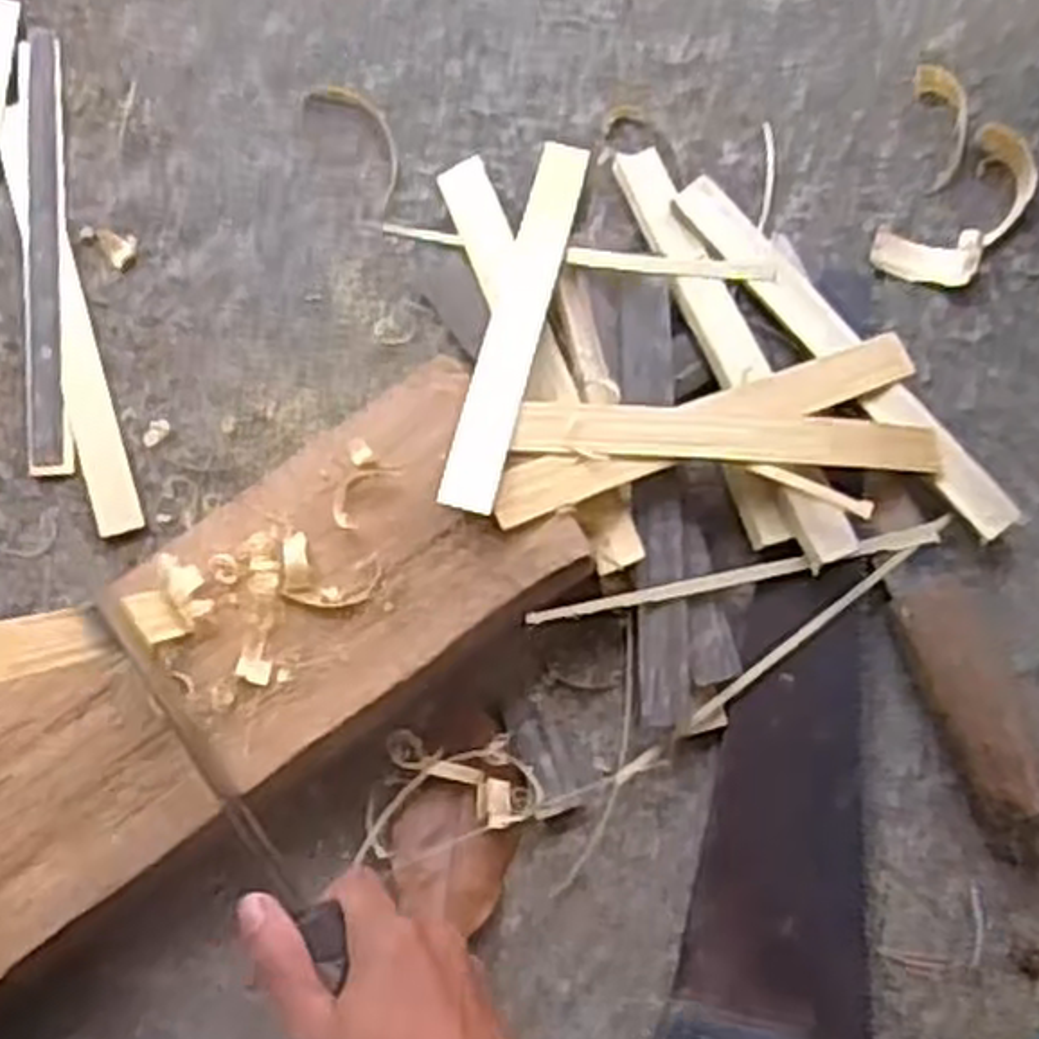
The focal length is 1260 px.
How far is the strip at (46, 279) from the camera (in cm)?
63.7
